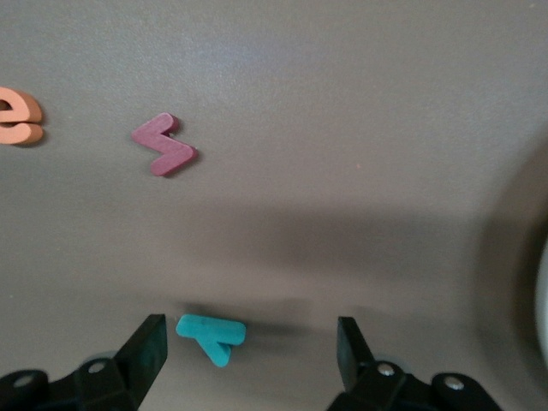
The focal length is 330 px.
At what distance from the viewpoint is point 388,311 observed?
174 mm

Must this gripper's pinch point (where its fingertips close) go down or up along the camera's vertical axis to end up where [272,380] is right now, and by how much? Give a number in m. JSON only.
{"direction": "down", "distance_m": 0.036}

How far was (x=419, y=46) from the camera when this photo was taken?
153mm

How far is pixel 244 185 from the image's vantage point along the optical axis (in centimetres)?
16.4

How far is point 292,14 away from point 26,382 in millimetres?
172

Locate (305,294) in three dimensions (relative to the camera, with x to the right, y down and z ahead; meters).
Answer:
(0.015, 0.046, 0.173)

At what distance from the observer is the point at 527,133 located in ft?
0.521

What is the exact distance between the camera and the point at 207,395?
18.3cm

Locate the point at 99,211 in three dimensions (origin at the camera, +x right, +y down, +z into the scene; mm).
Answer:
(-89, 2, 167)

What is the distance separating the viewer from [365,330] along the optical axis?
0.176 metres

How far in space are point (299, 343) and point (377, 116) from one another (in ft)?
0.405

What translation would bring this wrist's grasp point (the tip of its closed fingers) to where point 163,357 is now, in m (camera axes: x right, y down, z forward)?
(-0.040, 0.009, -0.014)

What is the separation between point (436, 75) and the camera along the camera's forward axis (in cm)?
15.5

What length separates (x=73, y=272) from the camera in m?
0.172

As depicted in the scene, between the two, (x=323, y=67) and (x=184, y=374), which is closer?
(x=323, y=67)

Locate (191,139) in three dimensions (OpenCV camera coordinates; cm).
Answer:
(-4.1, -3.3, 16.1)

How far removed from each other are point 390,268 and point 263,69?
0.117 m

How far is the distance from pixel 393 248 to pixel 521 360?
0.306 feet

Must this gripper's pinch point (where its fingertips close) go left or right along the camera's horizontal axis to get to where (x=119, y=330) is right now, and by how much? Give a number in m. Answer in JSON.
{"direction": "left", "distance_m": 0.074}

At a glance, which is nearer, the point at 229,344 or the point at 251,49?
the point at 251,49

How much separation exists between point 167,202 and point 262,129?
0.060 m

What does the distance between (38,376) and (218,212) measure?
0.304ft

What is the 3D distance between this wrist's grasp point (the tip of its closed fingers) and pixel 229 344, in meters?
0.025

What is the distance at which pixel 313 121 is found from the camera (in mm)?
159
